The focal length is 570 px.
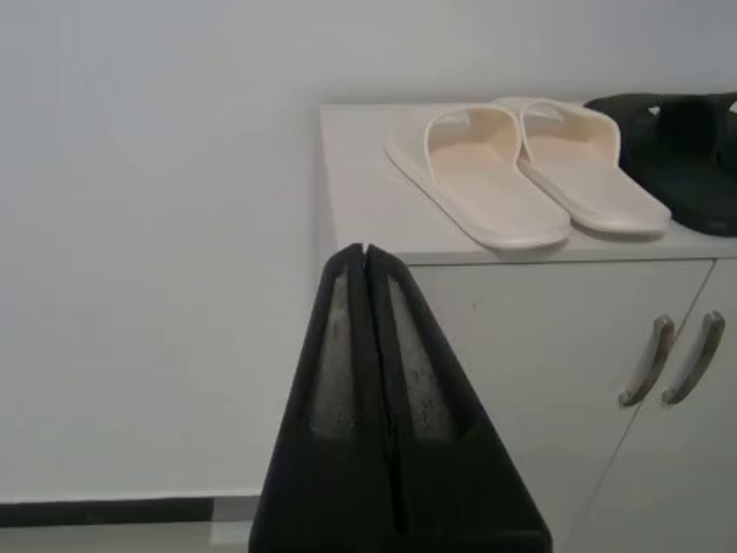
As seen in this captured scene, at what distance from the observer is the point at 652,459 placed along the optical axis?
0.524 meters

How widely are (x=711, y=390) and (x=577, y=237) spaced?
0.682 ft

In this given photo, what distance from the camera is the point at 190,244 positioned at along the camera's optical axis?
2.059 feet

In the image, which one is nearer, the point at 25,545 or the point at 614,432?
the point at 614,432

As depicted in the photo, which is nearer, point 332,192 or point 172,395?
point 332,192

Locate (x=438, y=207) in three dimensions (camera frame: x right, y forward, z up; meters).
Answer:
(0.047, 0.395, 0.047)

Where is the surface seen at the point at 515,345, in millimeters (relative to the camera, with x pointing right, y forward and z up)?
(102, 407, -49)

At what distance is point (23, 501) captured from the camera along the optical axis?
32.88 inches

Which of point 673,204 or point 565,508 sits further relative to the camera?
point 565,508

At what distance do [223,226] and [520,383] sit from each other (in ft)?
1.186

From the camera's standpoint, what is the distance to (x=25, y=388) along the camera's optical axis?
0.708 metres

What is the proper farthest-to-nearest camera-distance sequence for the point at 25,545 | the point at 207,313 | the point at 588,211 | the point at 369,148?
the point at 25,545
the point at 207,313
the point at 369,148
the point at 588,211

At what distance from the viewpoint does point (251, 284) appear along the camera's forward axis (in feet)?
2.191

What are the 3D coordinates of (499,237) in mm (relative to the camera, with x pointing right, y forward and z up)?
(77, 347, 23)

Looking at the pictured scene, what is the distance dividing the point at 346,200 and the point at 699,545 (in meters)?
0.577

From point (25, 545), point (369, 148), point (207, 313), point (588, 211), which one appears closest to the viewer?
point (588, 211)

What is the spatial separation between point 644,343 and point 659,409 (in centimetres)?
8.8

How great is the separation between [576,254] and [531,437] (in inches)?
7.16

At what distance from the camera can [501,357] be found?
41.2 centimetres

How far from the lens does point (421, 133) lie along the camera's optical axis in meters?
0.407

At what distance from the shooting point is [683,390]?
17.92 inches

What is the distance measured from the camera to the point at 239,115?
558 millimetres

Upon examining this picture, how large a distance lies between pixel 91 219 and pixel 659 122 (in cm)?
55.5
